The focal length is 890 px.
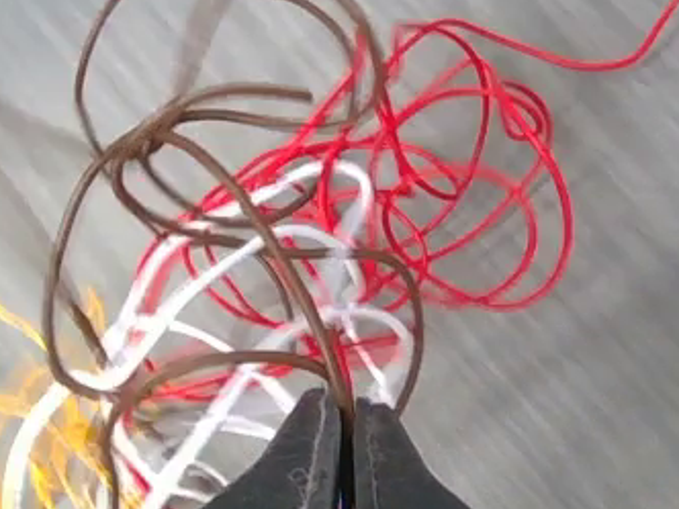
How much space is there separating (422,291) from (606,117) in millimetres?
72

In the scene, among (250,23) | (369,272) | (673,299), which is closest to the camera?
(673,299)

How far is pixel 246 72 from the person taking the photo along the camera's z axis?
28.9 cm

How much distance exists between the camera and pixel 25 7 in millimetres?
318

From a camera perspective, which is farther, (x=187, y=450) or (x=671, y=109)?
(x=187, y=450)

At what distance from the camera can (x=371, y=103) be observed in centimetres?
27.4

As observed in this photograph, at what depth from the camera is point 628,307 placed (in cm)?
24.6

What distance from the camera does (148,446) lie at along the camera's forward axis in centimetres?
29.2

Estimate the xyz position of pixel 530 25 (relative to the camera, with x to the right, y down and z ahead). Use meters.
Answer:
(0.056, -0.066, 0.260)

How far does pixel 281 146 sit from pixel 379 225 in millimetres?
42

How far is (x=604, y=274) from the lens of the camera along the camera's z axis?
249 millimetres

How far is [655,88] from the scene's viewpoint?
0.811ft

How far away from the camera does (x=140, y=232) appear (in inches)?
11.73

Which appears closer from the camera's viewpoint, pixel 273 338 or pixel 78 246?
pixel 273 338

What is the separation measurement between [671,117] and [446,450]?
0.12 meters

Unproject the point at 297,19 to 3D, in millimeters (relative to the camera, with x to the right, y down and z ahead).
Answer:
(-13, -73, 283)

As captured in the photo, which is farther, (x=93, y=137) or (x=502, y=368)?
(x=93, y=137)

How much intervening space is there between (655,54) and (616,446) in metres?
0.11

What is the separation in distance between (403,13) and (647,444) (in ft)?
0.48

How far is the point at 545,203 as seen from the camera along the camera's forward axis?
0.26 metres

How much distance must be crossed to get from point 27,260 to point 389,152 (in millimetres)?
135

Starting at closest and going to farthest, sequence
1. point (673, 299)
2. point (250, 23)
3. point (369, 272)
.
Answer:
point (673, 299) → point (369, 272) → point (250, 23)

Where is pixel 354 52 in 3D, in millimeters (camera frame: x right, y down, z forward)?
(5, -62, 277)
